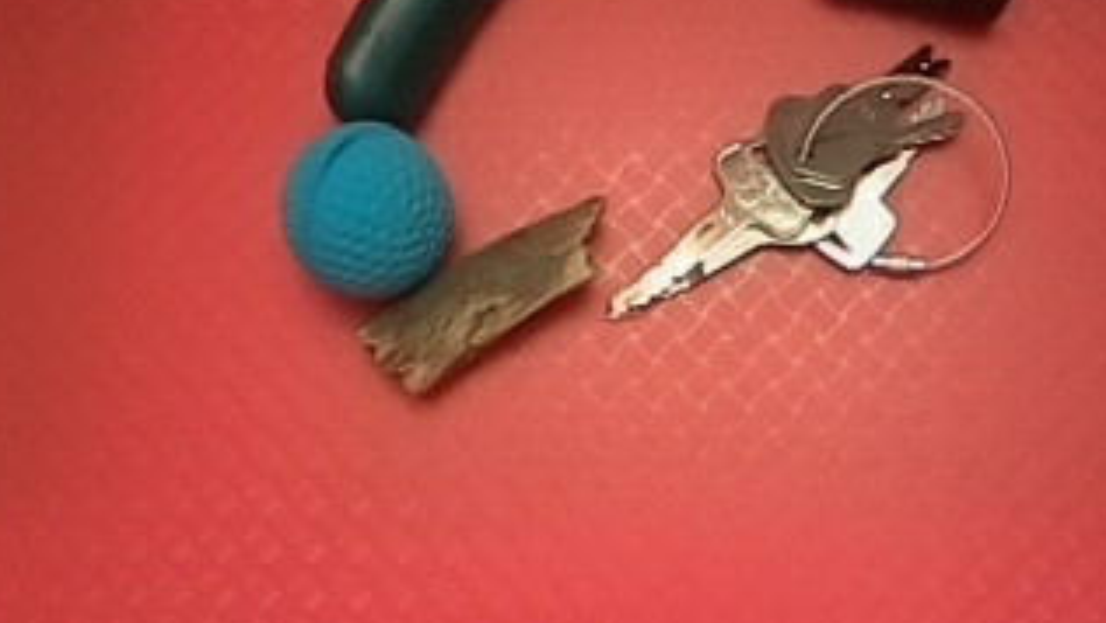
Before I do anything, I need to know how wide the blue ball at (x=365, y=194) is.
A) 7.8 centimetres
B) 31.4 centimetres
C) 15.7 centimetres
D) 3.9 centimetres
D

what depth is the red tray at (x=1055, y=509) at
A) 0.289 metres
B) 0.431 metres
A

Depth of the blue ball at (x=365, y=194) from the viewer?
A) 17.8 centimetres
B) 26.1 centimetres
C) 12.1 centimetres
B

